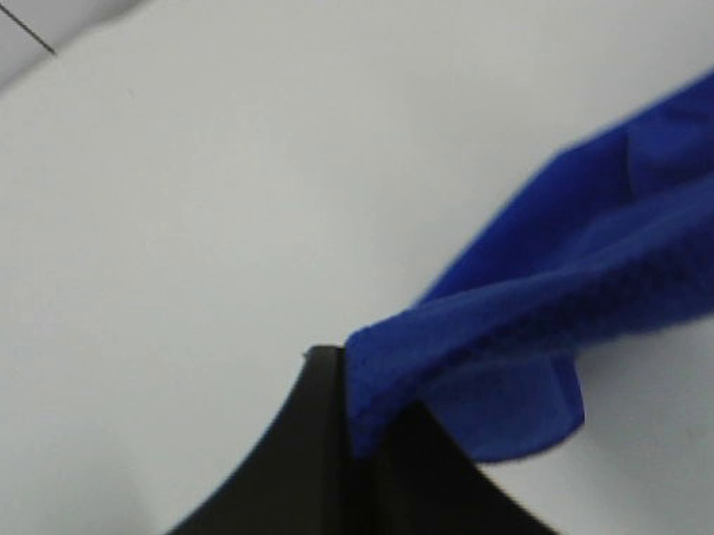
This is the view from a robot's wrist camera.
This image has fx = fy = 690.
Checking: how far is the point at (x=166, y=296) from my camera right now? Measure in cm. Approx. 57.2 cm
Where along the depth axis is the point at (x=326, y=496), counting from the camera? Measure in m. Approx. 0.076 m
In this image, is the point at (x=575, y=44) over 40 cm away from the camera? Yep
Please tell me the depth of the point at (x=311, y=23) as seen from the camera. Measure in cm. Approx. 64.2 cm
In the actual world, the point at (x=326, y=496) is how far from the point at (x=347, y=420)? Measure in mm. Approx. 24 mm
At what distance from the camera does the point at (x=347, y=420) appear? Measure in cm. Approx. 10.0 cm
